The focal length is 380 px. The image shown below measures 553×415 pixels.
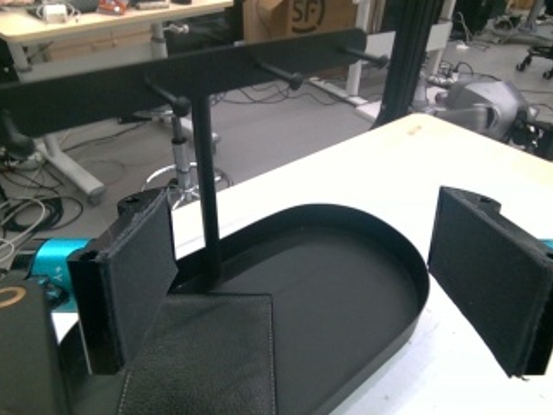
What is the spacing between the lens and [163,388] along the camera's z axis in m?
0.249

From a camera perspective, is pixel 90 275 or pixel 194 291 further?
pixel 194 291

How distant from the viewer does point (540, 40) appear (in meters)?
3.263

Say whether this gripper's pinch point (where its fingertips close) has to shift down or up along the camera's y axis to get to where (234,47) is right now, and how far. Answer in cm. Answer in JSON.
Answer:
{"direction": "up", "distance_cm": 9.5}

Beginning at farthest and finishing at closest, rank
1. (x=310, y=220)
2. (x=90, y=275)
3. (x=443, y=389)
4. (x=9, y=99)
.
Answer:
(x=310, y=220), (x=443, y=389), (x=9, y=99), (x=90, y=275)

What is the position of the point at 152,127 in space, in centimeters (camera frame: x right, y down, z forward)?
(-65.1, -42.4, 196.4)

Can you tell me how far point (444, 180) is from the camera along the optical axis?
0.459 m

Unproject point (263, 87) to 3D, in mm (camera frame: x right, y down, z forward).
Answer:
(-85, -784, 2449)

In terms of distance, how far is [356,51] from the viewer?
0.250 metres

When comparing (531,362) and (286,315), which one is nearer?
(531,362)

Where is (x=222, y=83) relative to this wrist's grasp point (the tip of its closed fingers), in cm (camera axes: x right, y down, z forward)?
(-3.8, -7.7, 9.7)

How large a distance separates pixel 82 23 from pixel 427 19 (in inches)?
41.27

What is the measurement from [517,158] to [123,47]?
5.771ft

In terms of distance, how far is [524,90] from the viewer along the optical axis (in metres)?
2.466

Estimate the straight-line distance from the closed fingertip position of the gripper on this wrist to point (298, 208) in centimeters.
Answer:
24.8

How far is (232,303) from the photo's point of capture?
30.5 cm

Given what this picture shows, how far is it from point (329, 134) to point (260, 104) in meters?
0.519

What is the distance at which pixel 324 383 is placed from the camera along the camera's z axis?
0.256m

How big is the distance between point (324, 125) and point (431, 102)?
1.973 ft

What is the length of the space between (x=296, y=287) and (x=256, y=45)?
0.642 ft

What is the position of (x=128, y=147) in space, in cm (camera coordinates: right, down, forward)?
(-70.9, -28.6, 178.5)

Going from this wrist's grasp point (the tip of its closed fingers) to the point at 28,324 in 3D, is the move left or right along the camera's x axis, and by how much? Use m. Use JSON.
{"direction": "left", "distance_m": 0.044}

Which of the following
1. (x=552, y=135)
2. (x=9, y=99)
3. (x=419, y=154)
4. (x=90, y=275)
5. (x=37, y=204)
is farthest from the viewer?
(x=552, y=135)

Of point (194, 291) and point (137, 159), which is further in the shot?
point (137, 159)

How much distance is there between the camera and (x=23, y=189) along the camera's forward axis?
4.862 ft

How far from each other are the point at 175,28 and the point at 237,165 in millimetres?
710

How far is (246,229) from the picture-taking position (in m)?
0.336
